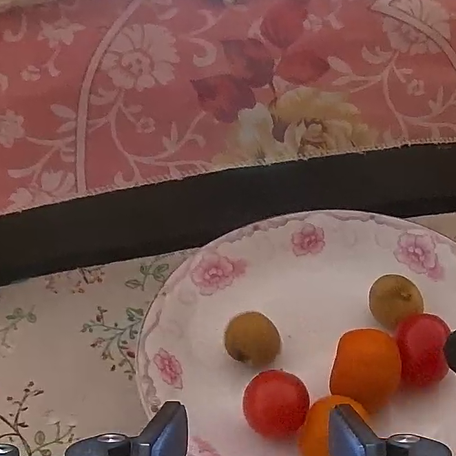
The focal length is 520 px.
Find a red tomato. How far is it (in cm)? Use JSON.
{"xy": [275, 398], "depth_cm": 21.0}
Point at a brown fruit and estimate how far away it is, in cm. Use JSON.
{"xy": [253, 339], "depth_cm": 24.2}
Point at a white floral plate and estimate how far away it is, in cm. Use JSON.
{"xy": [306, 271], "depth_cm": 29.0}
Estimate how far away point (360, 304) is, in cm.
27.3
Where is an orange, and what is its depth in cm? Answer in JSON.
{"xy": [367, 355], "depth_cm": 21.3}
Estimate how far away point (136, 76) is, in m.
0.267
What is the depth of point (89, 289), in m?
0.308
